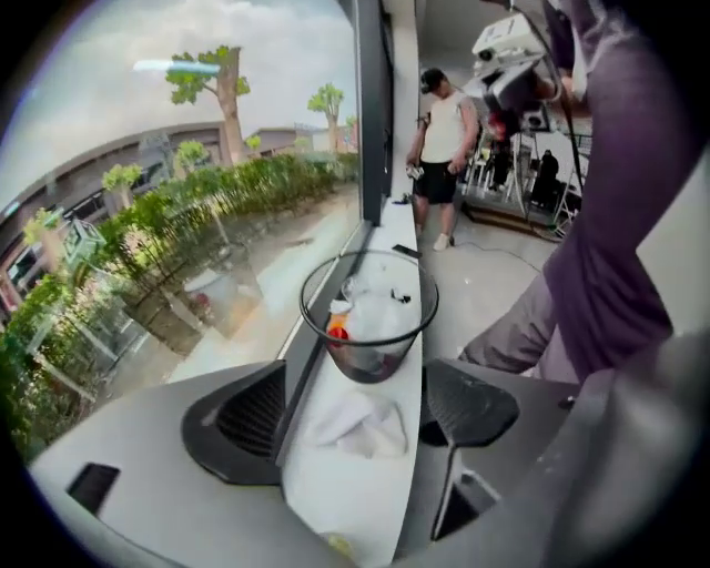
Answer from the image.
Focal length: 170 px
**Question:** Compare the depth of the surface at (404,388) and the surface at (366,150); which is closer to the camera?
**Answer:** the surface at (404,388)

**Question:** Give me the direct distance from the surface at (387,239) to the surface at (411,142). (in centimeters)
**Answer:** 109.2 centimetres

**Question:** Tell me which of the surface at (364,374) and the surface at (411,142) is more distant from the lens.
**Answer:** the surface at (411,142)

